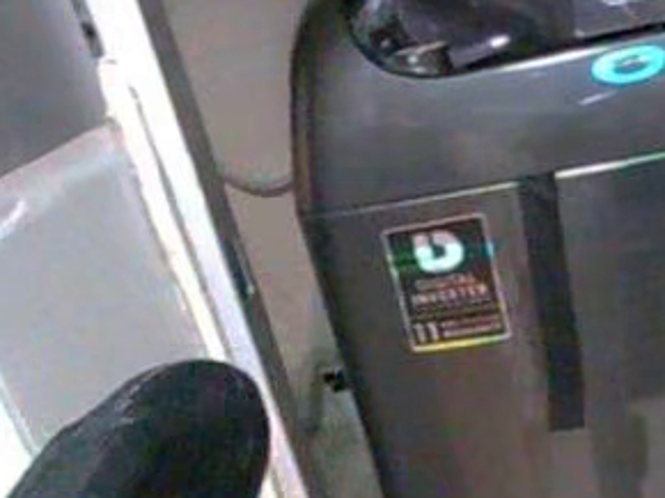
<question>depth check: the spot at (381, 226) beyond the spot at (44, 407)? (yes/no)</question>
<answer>yes</answer>
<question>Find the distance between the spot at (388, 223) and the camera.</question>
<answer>37cm</answer>
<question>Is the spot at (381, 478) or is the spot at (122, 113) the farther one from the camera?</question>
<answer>the spot at (381, 478)</answer>
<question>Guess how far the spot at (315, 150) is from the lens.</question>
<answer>38cm</answer>
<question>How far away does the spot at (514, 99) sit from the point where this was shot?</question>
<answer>35cm</answer>
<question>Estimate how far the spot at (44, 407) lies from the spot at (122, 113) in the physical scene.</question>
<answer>11cm</answer>
